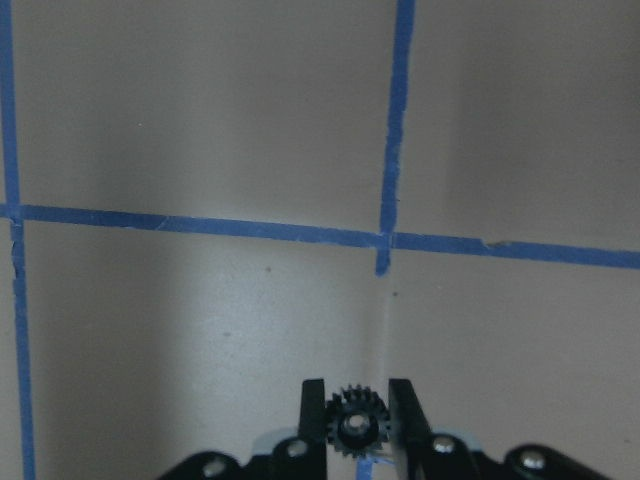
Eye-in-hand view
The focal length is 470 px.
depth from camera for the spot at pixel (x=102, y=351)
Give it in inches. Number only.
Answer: 12.3
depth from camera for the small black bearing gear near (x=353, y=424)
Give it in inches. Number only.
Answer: 6.1
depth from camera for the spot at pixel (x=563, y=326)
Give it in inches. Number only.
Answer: 10.7
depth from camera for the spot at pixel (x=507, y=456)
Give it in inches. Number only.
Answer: 4.1
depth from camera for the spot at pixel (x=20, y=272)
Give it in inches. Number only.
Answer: 12.3
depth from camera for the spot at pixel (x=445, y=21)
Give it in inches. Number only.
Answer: 10.0
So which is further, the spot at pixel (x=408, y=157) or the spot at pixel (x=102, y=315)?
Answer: spot at pixel (x=102, y=315)
